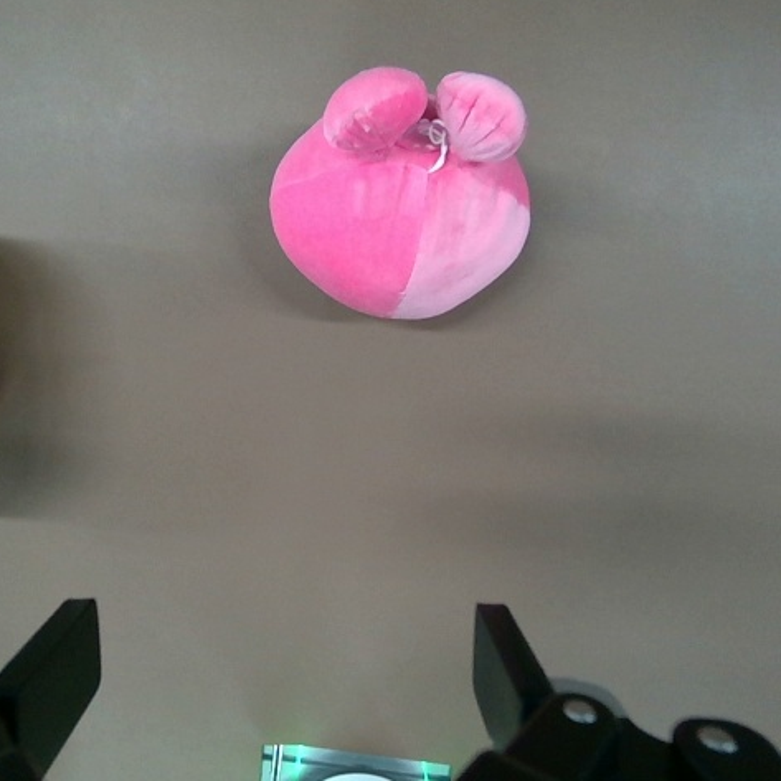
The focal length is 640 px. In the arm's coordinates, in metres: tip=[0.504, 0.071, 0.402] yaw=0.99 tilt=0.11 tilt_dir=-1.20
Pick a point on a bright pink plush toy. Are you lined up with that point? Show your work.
Bright pink plush toy: pixel (400, 202)
Going straight down, the gripper lands at: (347, 361)
Error right in the picture ≈ 0.039 m
Error up in the picture ≈ 0.123 m
Picture right, in the arm's axes = (cos(yaw), sin(yaw)) = (cos(0.99), sin(0.99)) = (0.549, 0.836)
Picture up, in the arm's axes = (-sin(yaw), cos(yaw)) = (-0.836, 0.549)
Move = error right * picture right + error up * picture up = 0.039 * (0.549, 0.836) + 0.123 * (-0.836, 0.549) = (-0.081, 0.100) m
Target = tip + move = (0.504, 0.071) + (-0.081, 0.100) = (0.423, 0.171) m
Length of the move = sqrt((-0.081)^2 + 0.100^2) = 0.129 m
Lined up (within 0.02 m)? 0.129 >= 0.02, so no
